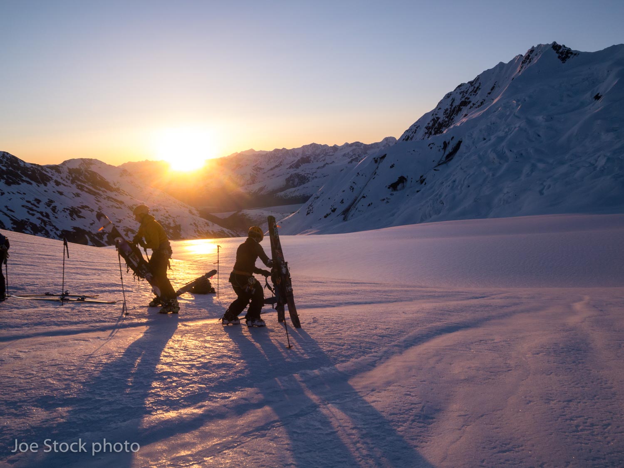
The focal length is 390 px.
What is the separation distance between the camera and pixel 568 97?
173ft

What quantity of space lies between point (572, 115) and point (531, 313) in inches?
2054

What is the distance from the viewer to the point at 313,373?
4.85 m

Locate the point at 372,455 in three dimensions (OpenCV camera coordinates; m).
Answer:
(0.50, 1.82, 3.18)

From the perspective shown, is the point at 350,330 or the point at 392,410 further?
the point at 350,330

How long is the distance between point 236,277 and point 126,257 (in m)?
2.43

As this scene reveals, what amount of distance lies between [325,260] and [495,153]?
39945 millimetres

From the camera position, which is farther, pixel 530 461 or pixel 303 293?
pixel 303 293

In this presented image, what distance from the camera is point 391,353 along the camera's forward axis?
5527 mm

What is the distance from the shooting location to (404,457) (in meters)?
3.15

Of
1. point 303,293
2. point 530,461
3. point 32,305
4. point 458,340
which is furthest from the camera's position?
point 303,293

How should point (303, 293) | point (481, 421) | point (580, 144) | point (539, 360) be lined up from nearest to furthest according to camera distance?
point (481, 421) < point (539, 360) < point (303, 293) < point (580, 144)

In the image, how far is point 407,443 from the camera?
11.0 ft

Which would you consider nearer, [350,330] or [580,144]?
[350,330]

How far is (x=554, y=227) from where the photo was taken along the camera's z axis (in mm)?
22562

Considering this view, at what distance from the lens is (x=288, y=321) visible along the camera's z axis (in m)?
7.52

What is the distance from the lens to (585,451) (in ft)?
10.5

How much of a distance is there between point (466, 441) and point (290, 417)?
1588mm

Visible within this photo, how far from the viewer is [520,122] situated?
5103cm

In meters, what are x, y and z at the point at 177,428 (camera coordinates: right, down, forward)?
(-1.22, 1.76, 3.51)

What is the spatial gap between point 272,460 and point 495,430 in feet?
6.64

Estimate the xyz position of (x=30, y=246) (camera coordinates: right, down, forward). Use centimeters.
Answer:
(-1126, 51, 1553)

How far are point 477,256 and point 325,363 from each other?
13077 millimetres
